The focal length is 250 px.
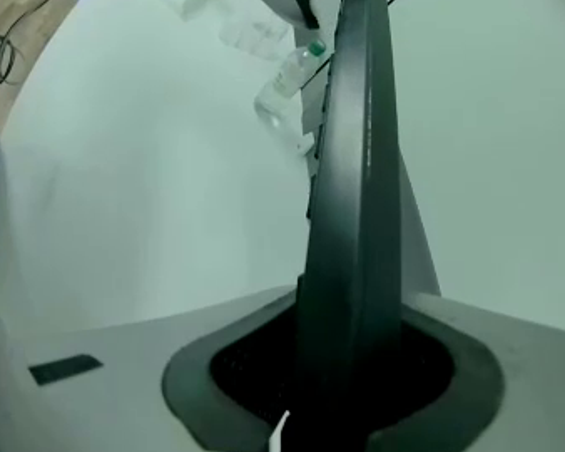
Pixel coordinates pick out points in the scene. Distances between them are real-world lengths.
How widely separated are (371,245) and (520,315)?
1.848 feet

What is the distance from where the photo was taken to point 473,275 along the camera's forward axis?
0.472 metres

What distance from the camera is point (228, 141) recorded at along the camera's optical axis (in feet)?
1.586

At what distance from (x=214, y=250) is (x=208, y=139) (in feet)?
0.667

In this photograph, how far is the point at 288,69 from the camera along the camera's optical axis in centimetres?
44.3

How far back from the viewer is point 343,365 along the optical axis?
0.246 feet

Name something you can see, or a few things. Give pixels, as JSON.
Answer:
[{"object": "keyboard", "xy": [348, 146]}]

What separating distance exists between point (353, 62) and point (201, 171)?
40.2 cm

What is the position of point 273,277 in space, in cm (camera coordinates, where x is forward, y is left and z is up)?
(47.2, 1.7, -9.2)

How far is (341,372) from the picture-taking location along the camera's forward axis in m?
0.075

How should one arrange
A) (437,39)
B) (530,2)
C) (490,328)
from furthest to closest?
(437,39)
(530,2)
(490,328)

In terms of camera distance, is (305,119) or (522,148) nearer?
(522,148)

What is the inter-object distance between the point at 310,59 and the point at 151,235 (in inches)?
16.33

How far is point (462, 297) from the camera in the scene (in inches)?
19.47

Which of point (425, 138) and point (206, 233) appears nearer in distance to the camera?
point (206, 233)

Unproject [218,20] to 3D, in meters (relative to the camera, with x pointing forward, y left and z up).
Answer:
(0.531, 0.196, 0.518)

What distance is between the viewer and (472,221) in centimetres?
48.0

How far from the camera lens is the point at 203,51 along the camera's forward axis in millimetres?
492
